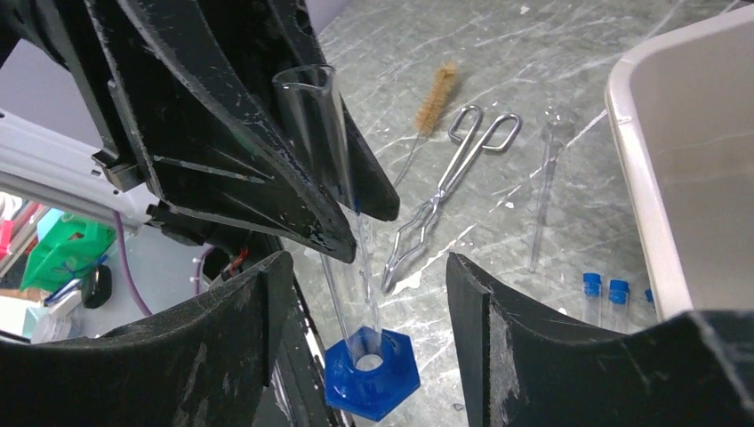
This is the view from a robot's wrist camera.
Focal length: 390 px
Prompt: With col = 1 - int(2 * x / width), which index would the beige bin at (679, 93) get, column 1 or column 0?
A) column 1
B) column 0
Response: B)

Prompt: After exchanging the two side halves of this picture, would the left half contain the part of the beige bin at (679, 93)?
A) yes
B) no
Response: A)

